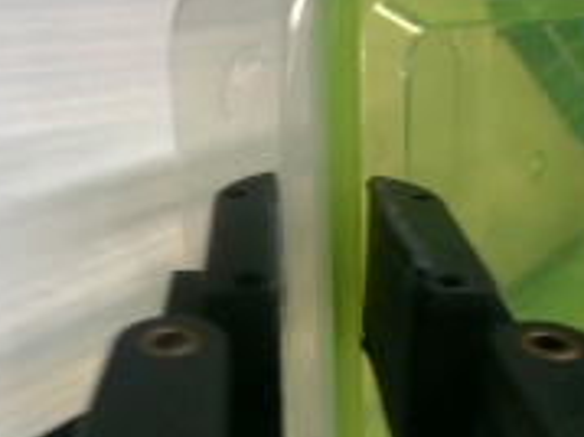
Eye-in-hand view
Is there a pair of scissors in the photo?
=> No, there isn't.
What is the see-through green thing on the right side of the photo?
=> It looks like part of a translucent green plastic container.
Give me the range from the camera to the container seen at (464, 158).
=> ~19.7 cm
Report the depth value at the point at (396, 265).
=> ~9.4 cm
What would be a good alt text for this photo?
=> Close-up of two black gripper fingers on either side of clear and green plastic edges.
Please tell me whether the point at (76, 275) or the point at (151, 63) is farther from the camera.
=> The point at (151, 63)
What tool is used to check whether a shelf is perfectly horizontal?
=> A spirit level.
